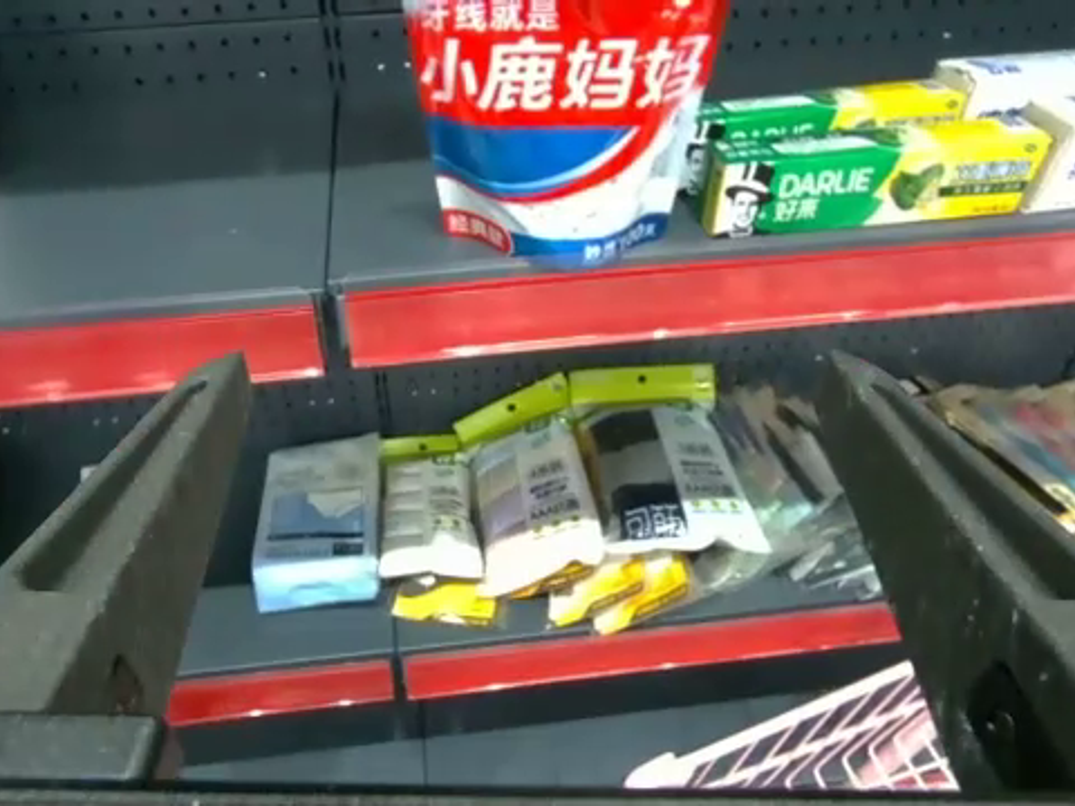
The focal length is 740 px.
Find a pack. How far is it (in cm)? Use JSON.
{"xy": [561, 79], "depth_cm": 32.6}
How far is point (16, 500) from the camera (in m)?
0.810
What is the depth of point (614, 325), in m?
0.388
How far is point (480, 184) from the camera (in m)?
0.363
